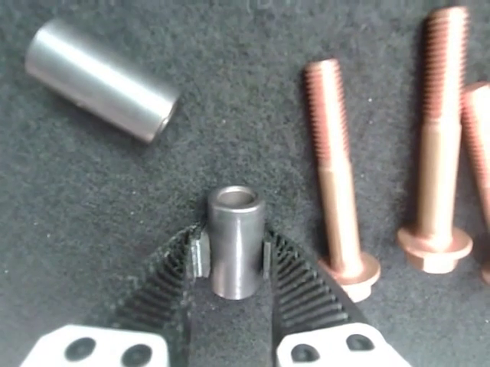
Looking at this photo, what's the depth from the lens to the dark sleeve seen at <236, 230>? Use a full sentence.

The z-distance from the camera to the dark sleeve seen at <236, 230> is 11 centimetres.

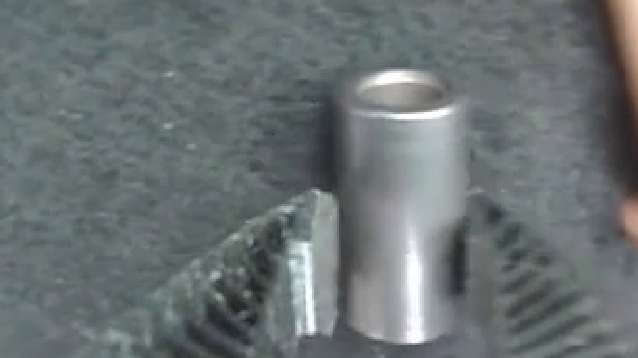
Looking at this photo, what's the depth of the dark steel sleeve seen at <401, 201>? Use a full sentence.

The z-distance from the camera to the dark steel sleeve seen at <401, 201> is 12 centimetres.

